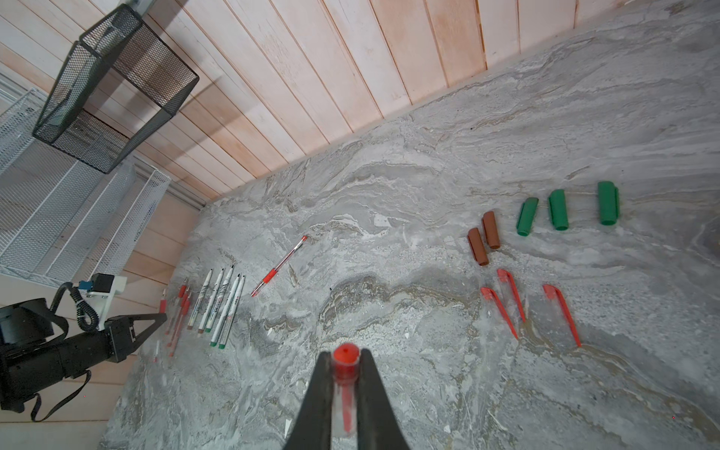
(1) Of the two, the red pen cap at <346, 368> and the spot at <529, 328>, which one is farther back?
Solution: The spot at <529, 328>.
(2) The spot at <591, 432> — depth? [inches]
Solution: 7.5 inches.
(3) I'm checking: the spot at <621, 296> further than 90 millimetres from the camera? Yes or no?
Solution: Yes.
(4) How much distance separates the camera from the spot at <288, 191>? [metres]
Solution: 0.593 metres.
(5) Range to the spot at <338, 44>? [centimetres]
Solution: 45.0 centimetres.
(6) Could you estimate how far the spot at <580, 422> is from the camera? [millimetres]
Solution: 196 millimetres.
